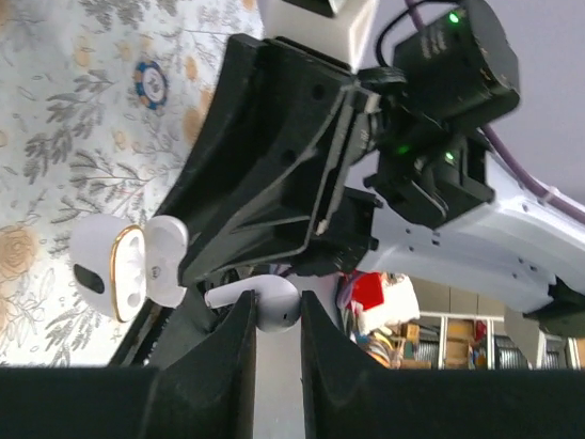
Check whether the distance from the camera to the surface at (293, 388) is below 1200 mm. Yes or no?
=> Yes.
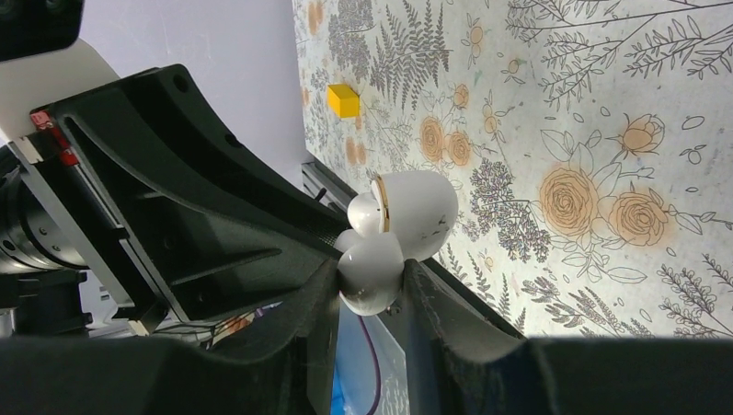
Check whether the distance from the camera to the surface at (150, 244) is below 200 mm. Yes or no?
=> Yes.
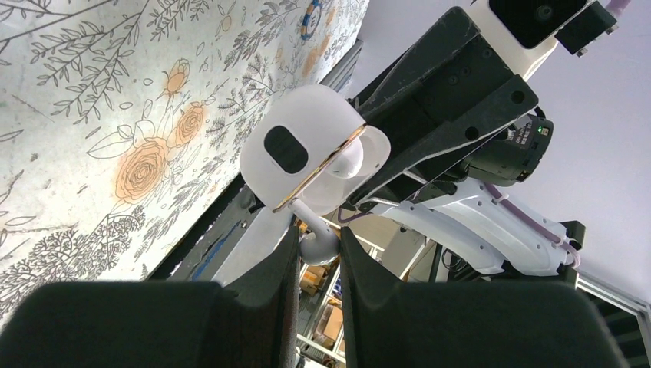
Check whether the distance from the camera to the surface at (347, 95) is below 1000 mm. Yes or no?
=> Yes.
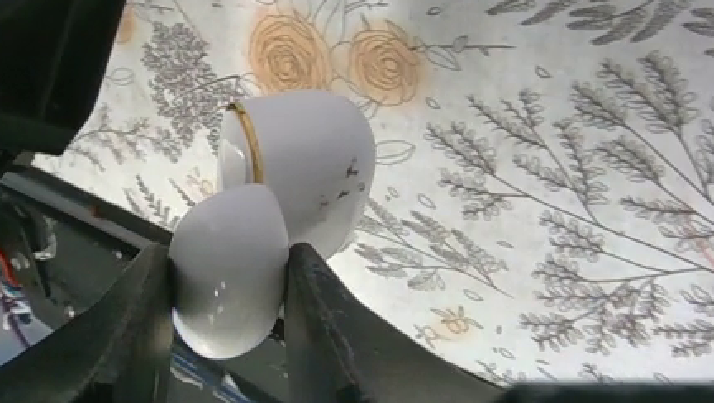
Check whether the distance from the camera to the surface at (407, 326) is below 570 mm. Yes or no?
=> Yes.
